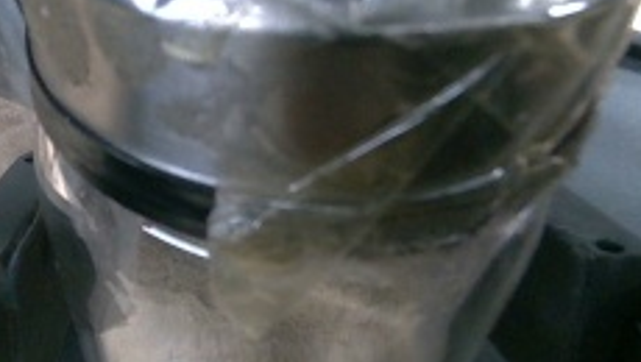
[request] How far away from the viewer does the spot at pixel (550,335) sit (m)? Reply in plain English.
[reply] From the lens, the spot at pixel (550,335) is about 0.084 m away.
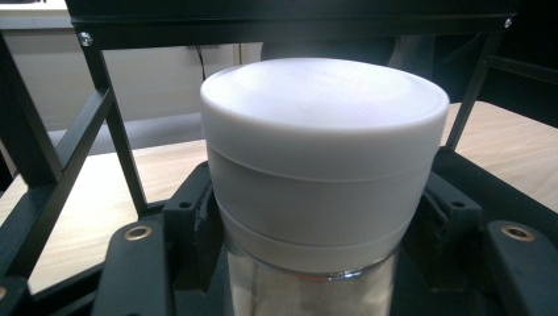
[request] How far away from the viewer does the jar @ (323,165) sit (m)? Reply in plain English.
[reply] From the lens, the jar @ (323,165) is about 0.055 m away.
